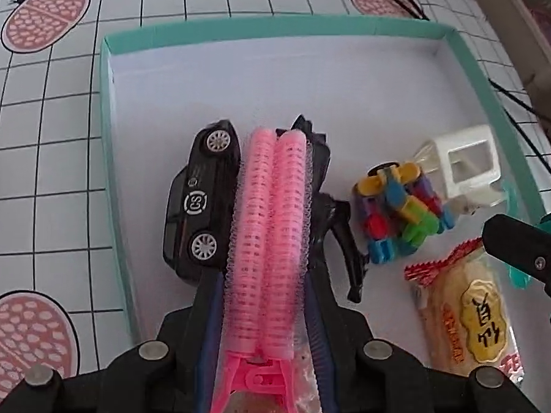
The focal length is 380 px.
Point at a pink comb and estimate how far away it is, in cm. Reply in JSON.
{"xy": [269, 243], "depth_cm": 11.8}
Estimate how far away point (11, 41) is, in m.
0.200
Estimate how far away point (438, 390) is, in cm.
6.9
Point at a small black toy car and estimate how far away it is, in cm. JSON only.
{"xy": [205, 187], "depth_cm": 15.0}
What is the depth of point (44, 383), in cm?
6.2
